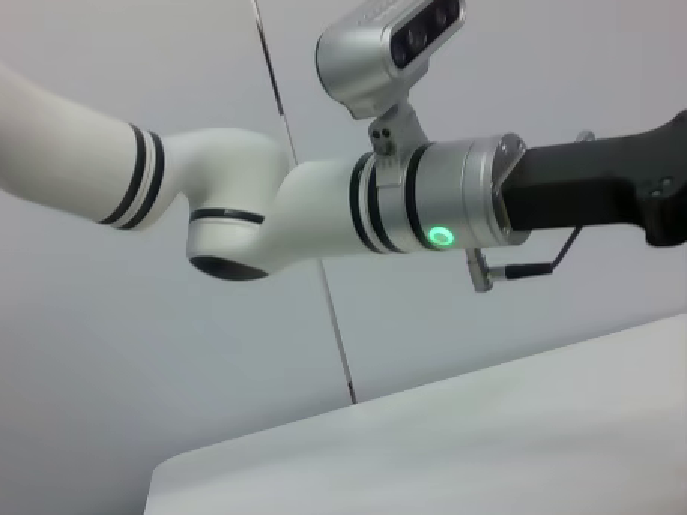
Estimate, in the real 3D scene, the distance from pixel (474,86) to pixel (15,143). Answer in mm. A rough figure will do. Digits only.
452
Which sits closer to the camera, pixel (15,143) or pixel (182,499), in this frame?
pixel (15,143)
Which sits closer to the camera, pixel (265,108) or pixel (375,514), in this frame?
pixel (375,514)
Depth of pixel (514,346) from the viewer? Answer in mm. A rough figure will do. Digits only.
874
